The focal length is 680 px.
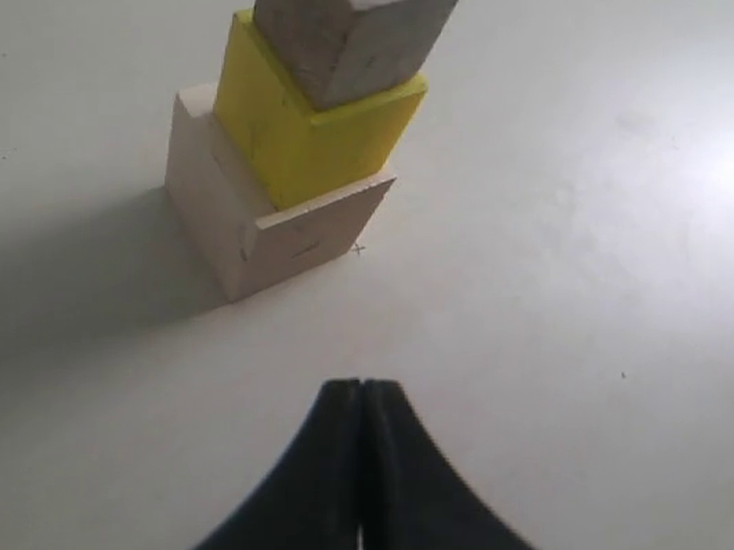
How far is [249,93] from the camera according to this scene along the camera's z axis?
273mm

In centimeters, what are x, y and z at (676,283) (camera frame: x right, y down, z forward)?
(21.1, 0.6, 46.9)

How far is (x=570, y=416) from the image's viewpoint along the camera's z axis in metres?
0.40

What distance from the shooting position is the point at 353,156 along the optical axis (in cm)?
29.1

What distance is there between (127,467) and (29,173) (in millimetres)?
165

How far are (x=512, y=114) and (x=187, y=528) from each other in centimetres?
35.1

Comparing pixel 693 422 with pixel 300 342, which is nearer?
pixel 300 342

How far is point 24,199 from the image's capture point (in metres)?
0.35

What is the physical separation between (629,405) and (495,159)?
0.18 metres

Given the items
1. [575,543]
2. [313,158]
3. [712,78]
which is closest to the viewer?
[313,158]

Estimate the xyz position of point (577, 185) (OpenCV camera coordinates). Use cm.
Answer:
(14.9, -6.3, 48.2)

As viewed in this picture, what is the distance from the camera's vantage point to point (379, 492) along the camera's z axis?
0.286 feet

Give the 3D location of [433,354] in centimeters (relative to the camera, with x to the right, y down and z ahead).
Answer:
(3.7, 4.5, 38.6)

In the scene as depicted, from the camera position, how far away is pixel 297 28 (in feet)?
0.78

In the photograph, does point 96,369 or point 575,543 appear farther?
point 575,543

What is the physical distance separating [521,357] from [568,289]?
2.54 inches

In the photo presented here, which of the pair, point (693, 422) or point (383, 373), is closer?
point (383, 373)

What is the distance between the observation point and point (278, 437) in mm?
338

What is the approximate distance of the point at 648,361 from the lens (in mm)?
432

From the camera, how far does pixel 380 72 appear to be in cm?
25.2

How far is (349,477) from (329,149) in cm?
20.0

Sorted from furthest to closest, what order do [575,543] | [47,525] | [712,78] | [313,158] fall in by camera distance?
[712,78]
[575,543]
[47,525]
[313,158]

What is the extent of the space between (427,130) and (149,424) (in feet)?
0.86
